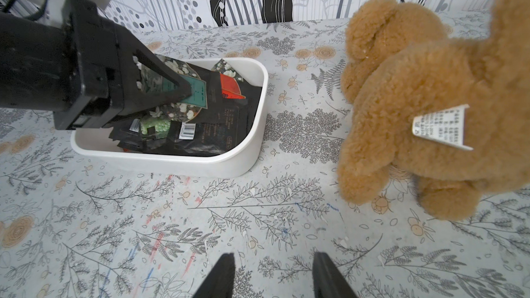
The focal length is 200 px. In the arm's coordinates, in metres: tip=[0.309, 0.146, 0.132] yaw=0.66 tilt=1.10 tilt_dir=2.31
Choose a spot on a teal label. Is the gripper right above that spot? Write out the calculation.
Teal label: at (196, 93)
Going straight down, the gripper lands at: (291, 285)
Gap right in the image ≈ -0.100 m
Gap up in the image ≈ 0.173 m
Image right, in the arm's axes = (cos(yaw), sin(yaw)) = (cos(0.66), sin(0.66)) = (0.790, 0.613)
Image up, in the arm's axes = (-sin(yaw), cos(yaw)) = (-0.613, 0.790)
Move = gap right × image right + gap up × image up = -0.100 × (0.790, 0.613) + 0.173 × (-0.613, 0.790) = (-0.185, 0.075) m
Target = tip + move = (0.309, 0.146) + (-0.185, 0.075) = (0.124, 0.221) m
Length of the move = √((-0.185)² + 0.075²) = 0.200 m
Lined up (within 0.02 m)? 0.200 ≥ 0.02, so no
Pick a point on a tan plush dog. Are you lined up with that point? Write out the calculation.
Tan plush dog: at (435, 98)
Going straight down, the gripper lands at: (291, 285)
Gap right in the image ≈ 0.103 m
Gap up in the image ≈ 0.084 m
Image right, in the arm's axes = (cos(yaw), sin(yaw)) = (cos(0.66), sin(0.66)) = (0.790, 0.613)
Image up, in the arm's axes = (-sin(yaw), cos(yaw)) = (-0.613, 0.790)
Move = gap right × image right + gap up × image up = 0.103 × (0.790, 0.613) + 0.084 × (-0.613, 0.790) = (0.030, 0.129) m
Target = tip + move = (0.309, 0.146) + (0.030, 0.129) = (0.339, 0.275) m
Length of the move = √(0.030² + 0.129²) = 0.132 m
Lined up (within 0.02 m)? 0.132 ≥ 0.02, so no
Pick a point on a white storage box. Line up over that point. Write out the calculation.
White storage box: at (208, 165)
Going straight down, the gripper lands at: (291, 285)
Gap right in the image ≈ -0.081 m
Gap up in the image ≈ 0.097 m
Image right, in the arm's axes = (cos(yaw), sin(yaw)) = (cos(0.66), sin(0.66)) = (0.790, 0.613)
Image up, in the arm's axes = (-sin(yaw), cos(yaw)) = (-0.613, 0.790)
Move = gap right × image right + gap up × image up = -0.081 × (0.790, 0.613) + 0.097 × (-0.613, 0.790) = (-0.123, 0.027) m
Target = tip + move = (0.309, 0.146) + (-0.123, 0.027) = (0.186, 0.173) m
Length of the move = √((-0.123)² + 0.027²) = 0.126 m
Lined up before the move (within 0.02 m)? 0.126 ≥ 0.02, so no
